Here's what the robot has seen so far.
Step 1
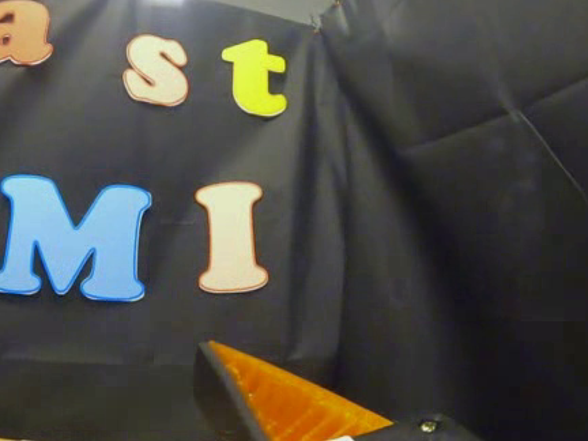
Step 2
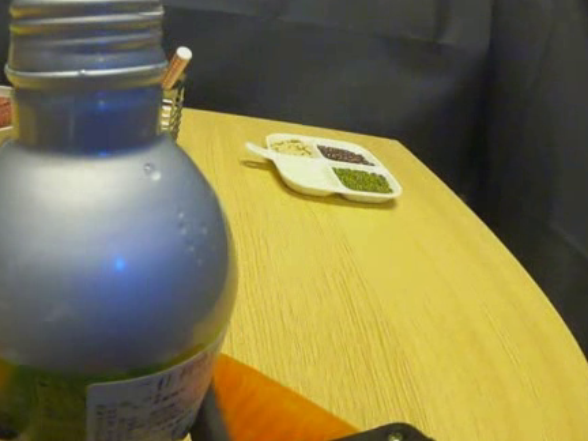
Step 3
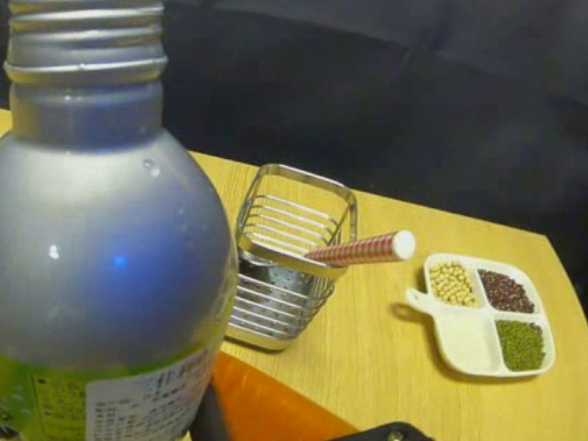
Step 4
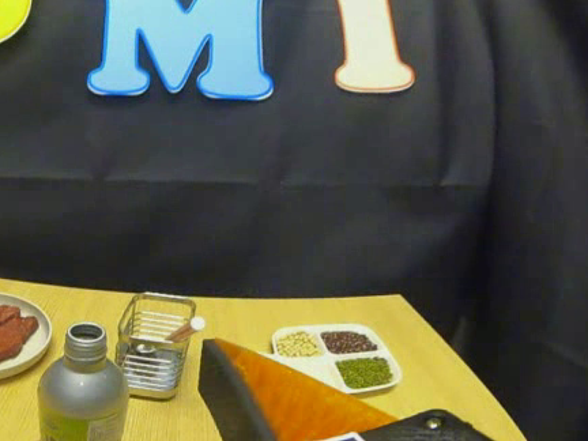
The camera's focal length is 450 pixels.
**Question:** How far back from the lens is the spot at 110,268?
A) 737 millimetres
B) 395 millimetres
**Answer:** A

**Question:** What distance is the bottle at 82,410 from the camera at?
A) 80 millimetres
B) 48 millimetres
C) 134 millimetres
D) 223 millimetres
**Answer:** D

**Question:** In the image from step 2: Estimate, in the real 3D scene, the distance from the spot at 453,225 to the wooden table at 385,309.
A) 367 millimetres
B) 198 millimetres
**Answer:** B

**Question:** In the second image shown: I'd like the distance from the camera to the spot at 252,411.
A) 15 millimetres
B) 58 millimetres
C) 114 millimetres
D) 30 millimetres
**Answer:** C

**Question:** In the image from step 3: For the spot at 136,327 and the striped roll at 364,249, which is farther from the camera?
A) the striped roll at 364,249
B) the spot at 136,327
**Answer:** A

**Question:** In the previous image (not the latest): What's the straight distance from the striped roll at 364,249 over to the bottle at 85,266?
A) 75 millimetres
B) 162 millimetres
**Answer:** B

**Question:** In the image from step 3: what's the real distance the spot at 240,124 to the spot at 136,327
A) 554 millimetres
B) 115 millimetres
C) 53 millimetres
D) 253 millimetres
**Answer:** A

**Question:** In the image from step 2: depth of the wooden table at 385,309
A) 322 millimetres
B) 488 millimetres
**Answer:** A

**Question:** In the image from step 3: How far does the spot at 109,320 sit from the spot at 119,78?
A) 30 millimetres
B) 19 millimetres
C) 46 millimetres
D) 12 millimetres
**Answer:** C

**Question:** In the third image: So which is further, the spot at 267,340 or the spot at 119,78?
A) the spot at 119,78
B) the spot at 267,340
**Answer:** B

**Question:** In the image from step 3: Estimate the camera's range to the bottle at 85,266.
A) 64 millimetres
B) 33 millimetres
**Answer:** A

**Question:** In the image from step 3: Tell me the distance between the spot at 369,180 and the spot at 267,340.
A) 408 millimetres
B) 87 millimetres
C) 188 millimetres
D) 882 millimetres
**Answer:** A

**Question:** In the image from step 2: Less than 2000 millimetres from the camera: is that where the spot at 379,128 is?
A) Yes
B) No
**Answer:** A

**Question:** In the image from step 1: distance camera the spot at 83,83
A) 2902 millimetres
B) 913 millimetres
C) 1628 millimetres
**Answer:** B

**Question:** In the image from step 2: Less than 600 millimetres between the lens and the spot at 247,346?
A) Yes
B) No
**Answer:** A

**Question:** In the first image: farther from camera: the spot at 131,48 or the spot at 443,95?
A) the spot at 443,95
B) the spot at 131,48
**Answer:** B

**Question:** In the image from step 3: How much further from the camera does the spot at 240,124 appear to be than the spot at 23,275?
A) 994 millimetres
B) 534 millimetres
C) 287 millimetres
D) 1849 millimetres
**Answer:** B

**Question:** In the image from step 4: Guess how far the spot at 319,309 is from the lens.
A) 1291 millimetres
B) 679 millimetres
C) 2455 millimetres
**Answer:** B

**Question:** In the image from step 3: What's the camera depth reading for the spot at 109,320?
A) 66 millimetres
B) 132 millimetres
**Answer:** A

